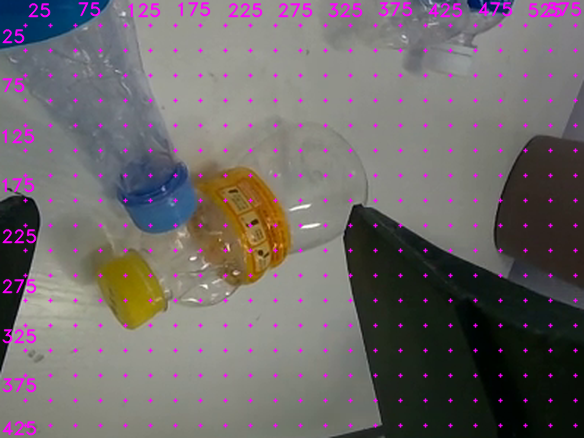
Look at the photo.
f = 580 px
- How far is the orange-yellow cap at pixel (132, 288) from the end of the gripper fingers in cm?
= 11.7
